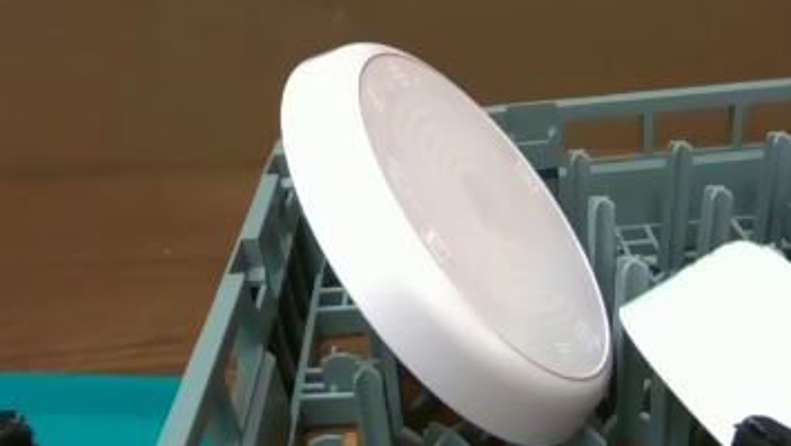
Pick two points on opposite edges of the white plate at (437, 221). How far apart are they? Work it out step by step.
Real span ≈ 16.3 cm
Opposite edges: (320, 56), (576, 427)
Span in pixels = √((576 − 320)² + (427 − 56)²) = 451 px
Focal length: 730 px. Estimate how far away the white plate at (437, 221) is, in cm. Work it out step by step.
Depth = focal length × real span ÷ span in pixels = 730 × 16.3 ÷ 451 = 26.4 cm
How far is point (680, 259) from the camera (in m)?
0.412
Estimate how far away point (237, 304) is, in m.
0.283
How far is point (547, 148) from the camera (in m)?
0.434
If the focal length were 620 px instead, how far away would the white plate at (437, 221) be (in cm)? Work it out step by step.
Depth = focal length × real span ÷ span in pixels = 620 × 16.3 ÷ 451 = 22.4 cm
